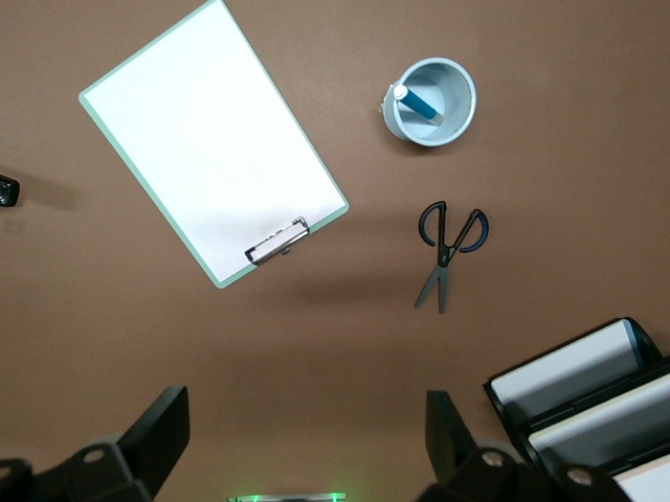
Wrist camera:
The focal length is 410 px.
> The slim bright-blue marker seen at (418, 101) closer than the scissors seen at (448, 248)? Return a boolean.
True
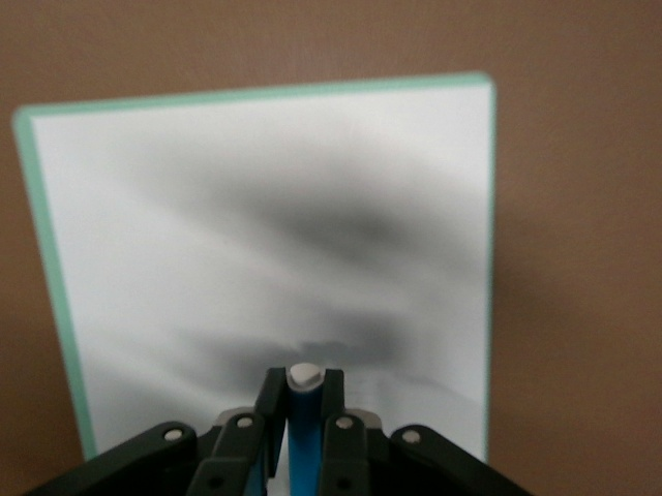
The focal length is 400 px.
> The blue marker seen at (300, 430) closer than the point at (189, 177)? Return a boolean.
True
